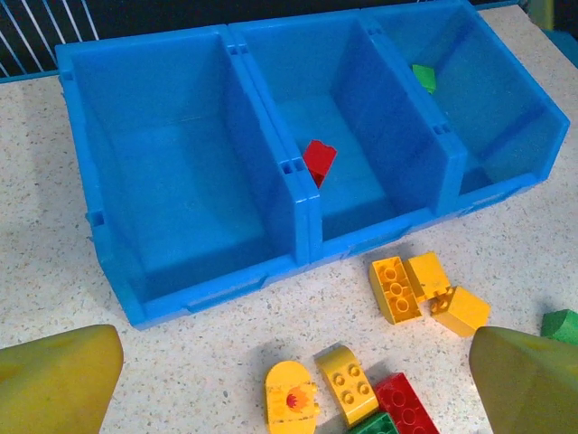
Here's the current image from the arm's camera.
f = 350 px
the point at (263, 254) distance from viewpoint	36.2 centimeters
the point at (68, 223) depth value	34.6 centimeters
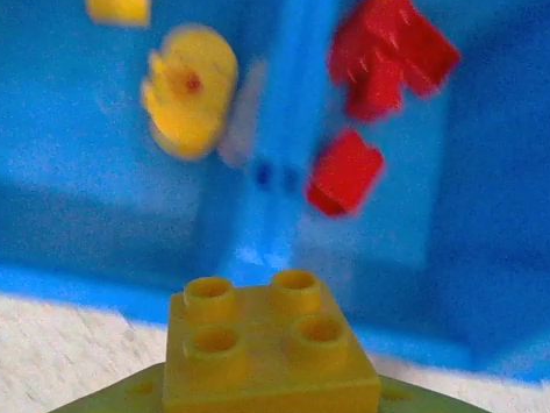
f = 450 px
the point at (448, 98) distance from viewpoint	32.0 centimeters
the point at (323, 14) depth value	17.8 centimeters
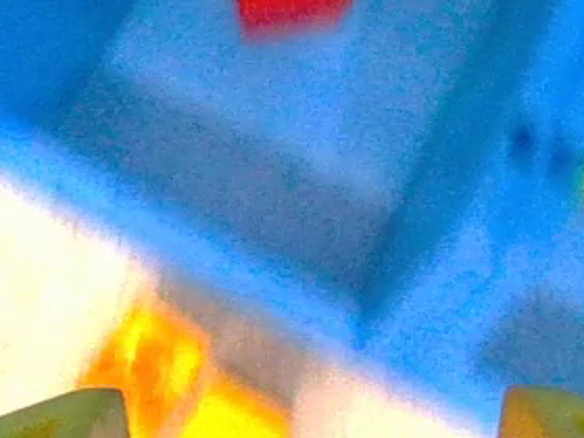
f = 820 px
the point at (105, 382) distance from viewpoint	27.4 centimeters
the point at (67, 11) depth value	25.4 centimeters
